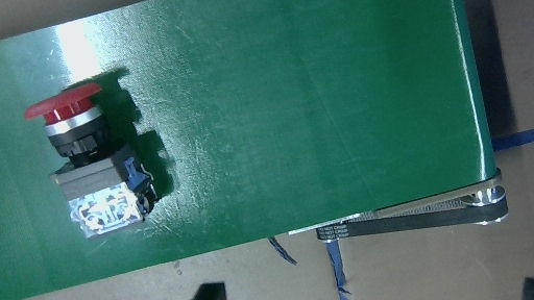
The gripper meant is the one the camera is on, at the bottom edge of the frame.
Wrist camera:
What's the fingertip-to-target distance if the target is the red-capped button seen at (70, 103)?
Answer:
about 18.7 cm
